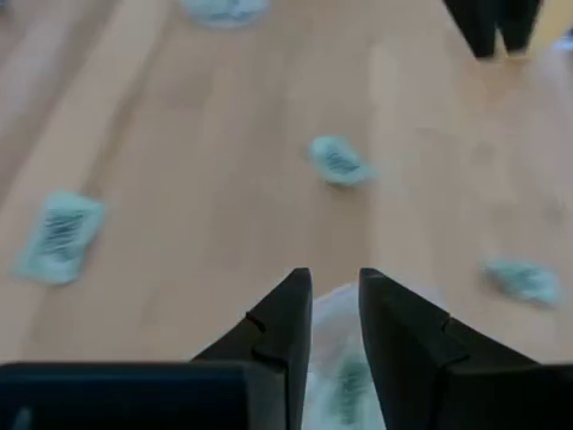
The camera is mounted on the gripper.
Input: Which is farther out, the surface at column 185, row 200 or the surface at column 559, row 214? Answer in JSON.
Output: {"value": "surface at column 559, row 214"}
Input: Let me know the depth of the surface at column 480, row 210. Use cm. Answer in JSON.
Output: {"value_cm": 31.3}
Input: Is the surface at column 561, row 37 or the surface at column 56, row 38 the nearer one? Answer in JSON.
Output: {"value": "surface at column 56, row 38"}
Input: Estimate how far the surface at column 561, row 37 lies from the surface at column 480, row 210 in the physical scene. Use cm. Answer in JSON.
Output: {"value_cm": 27.1}
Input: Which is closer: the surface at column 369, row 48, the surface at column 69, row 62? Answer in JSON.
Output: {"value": "surface at column 69, row 62"}
